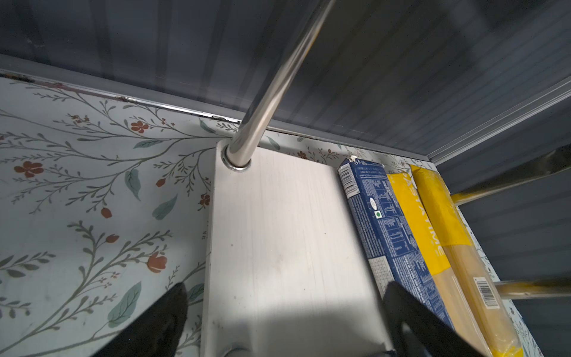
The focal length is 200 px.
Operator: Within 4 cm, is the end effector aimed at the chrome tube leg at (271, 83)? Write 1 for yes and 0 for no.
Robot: 0
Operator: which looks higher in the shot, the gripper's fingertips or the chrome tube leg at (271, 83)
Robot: The chrome tube leg at (271, 83) is higher in the shot.
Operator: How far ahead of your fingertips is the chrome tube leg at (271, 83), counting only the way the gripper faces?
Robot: That'd be 7.7 cm.
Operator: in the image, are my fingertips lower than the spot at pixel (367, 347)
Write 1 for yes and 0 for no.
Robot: 0.
